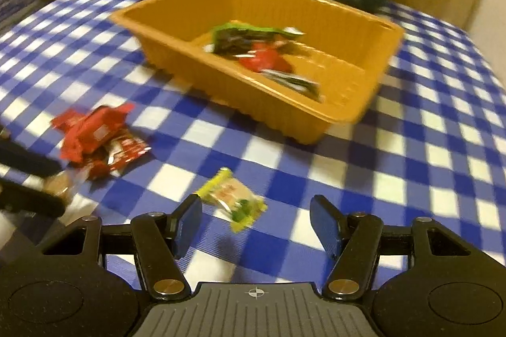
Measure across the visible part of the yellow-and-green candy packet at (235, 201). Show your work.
Physical size ≈ 4.4 cm
Opposite edges: (212, 178), (254, 221)
Apparent size = sqrt((254 - 212)^2 + (221 - 178)^2) = 60 px
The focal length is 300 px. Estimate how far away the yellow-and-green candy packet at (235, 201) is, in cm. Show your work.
Depth = focal length * physical size / apparent size = 300 * 4.4 / 60 = 22.0 cm
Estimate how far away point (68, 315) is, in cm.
3.9
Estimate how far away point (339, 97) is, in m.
0.305
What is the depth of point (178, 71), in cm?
29.8
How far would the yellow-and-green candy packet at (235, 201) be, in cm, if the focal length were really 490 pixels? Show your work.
Depth = focal length * physical size / apparent size = 490 * 4.4 / 60 = 35.9 cm
